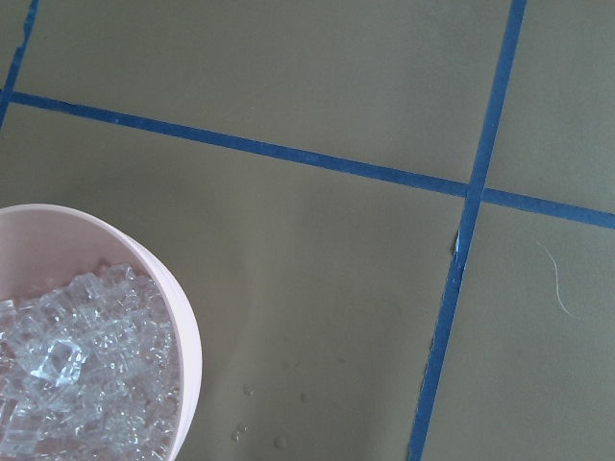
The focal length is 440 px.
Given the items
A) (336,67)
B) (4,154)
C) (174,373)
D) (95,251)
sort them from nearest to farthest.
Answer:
1. (174,373)
2. (95,251)
3. (336,67)
4. (4,154)

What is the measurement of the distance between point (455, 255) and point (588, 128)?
12.8 centimetres

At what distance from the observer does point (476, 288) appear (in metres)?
0.310

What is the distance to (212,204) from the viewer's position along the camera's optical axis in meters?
0.348

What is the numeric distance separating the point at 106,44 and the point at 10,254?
0.194 meters

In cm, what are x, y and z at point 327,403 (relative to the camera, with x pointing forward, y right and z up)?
(31.7, 1.3, -12.5)

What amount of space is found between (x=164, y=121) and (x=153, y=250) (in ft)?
0.346

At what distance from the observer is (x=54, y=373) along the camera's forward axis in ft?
0.921

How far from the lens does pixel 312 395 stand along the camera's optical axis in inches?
12.59

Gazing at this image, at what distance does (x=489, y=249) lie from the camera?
1.021 feet

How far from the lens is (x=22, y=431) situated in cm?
30.0

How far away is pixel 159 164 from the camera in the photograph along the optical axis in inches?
14.14

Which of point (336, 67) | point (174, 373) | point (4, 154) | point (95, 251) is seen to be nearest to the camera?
point (174, 373)

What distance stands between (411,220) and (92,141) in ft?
0.882

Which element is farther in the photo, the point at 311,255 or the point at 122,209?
the point at 122,209

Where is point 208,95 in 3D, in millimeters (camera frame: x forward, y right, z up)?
(359, -81, 108)

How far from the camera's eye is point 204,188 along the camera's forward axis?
0.351 metres

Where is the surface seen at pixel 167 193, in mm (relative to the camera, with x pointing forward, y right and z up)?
(355, -113, 28)

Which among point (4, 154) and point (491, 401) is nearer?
point (491, 401)

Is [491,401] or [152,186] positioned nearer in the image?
[491,401]

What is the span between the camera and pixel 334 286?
32.6cm

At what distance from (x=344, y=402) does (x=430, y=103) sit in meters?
0.227

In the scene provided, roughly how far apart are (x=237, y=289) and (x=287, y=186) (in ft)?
0.286
